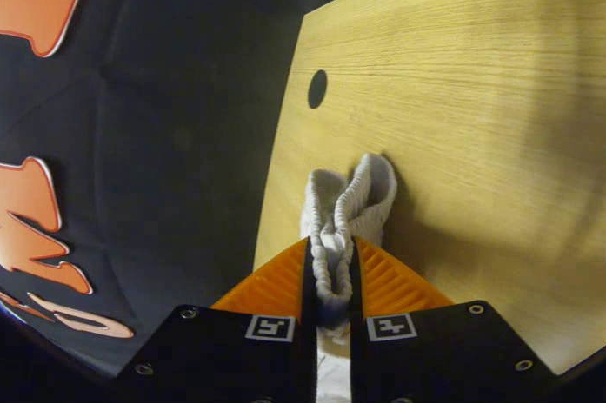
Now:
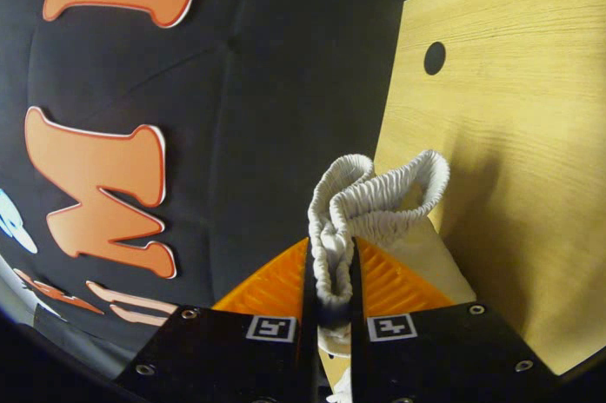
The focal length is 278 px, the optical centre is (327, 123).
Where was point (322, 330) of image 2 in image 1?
on the gripper
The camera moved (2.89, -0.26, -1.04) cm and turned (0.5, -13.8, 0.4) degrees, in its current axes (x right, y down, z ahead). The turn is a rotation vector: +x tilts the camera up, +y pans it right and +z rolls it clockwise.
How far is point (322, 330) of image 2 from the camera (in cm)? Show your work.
Same point in image 1: it moves with the camera, so can't triangulate
Estimated depth ~ 7.5 cm
